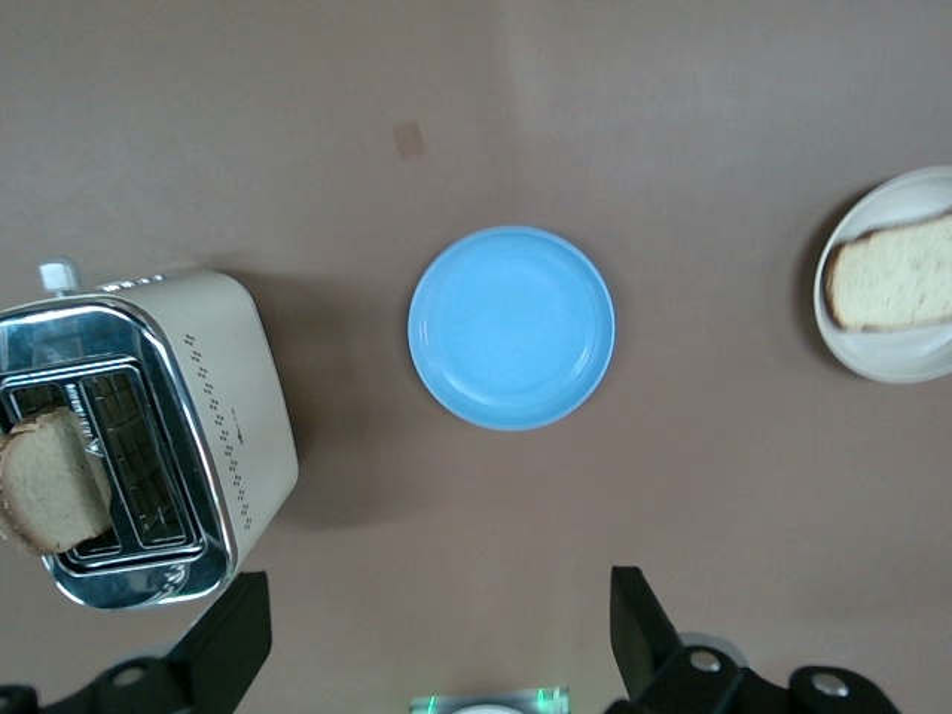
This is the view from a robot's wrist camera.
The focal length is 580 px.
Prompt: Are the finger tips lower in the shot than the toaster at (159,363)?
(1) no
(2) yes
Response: (2)

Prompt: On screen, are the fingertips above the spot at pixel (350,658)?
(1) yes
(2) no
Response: (1)

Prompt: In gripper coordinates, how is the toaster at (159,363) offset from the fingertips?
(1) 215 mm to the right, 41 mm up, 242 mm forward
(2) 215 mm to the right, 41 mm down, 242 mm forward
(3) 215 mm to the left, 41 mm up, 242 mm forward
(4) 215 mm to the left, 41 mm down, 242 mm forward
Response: (3)

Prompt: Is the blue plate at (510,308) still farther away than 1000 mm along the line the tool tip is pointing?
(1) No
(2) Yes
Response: (1)

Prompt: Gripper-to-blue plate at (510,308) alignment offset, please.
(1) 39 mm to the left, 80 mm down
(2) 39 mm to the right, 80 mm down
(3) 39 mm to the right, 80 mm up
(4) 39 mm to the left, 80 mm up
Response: (3)

